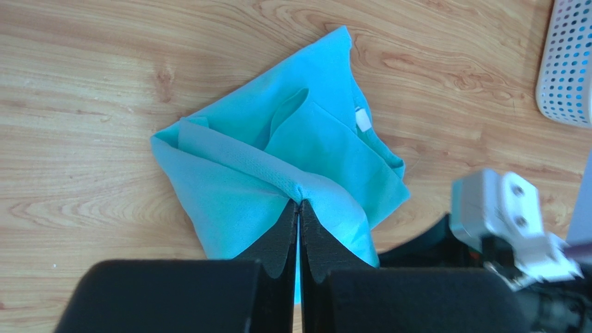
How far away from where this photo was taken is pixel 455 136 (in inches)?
16.79

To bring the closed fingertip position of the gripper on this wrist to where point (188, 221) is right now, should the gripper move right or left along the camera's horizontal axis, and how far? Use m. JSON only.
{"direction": "left", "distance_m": 0.108}

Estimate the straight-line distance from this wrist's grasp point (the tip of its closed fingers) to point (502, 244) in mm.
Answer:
114

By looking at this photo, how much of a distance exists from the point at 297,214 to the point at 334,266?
0.163 ft

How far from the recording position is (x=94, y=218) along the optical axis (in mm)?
257

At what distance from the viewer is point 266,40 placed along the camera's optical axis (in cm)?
29.2

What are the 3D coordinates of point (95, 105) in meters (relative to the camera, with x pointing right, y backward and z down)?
(-0.167, -0.243, -0.052)

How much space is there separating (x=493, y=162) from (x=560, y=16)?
23.4 cm

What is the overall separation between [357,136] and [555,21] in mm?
386

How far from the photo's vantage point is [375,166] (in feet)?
1.167

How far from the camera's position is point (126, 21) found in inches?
9.52

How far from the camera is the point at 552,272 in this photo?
175 mm

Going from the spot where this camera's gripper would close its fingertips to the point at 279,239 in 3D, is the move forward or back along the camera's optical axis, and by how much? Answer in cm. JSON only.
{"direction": "back", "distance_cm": 5.5}

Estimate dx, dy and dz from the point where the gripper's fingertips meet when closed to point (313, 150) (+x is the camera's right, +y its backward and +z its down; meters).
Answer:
(0.015, -0.175, -0.040)

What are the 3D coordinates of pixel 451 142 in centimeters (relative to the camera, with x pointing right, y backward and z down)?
(21.5, -42.5, -3.8)

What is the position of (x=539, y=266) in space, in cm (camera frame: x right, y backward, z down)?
(13.4, -16.7, 5.5)

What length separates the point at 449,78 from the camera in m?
0.402

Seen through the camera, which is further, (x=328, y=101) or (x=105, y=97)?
(x=328, y=101)

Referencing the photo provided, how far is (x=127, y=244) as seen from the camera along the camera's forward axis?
27.2 cm

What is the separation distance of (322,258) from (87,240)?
264 mm

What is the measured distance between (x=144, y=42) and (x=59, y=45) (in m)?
0.059

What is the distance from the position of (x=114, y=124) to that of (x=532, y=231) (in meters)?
0.307

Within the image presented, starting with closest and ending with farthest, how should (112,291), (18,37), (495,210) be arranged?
1. (112,291)
2. (495,210)
3. (18,37)

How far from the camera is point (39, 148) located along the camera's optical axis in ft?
0.763

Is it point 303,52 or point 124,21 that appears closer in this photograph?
point 124,21

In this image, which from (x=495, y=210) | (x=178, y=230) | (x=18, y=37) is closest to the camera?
(x=495, y=210)
